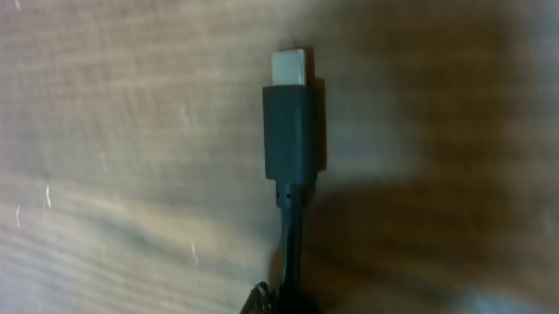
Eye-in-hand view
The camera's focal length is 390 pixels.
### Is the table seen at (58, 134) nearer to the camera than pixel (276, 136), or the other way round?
pixel (276, 136)

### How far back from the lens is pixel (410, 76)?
approximately 2.9 inches

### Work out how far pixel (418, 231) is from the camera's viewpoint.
approximately 3.2 inches

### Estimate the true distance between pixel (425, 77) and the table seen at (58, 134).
approximately 4.0 inches

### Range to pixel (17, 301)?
approximately 5.7 inches

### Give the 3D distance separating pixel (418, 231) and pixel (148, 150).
approximately 2.7 inches

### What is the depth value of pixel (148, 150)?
approximately 4.0 inches

